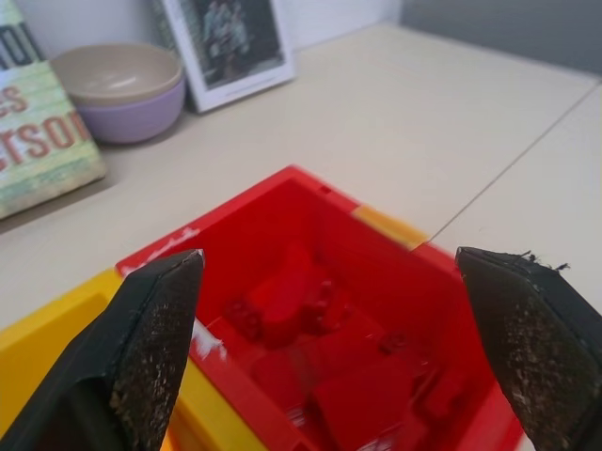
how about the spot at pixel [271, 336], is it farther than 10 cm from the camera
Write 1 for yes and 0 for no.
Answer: 1
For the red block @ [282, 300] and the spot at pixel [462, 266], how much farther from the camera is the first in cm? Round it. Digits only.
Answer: 12
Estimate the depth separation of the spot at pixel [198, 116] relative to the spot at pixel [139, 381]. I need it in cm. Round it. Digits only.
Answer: 39
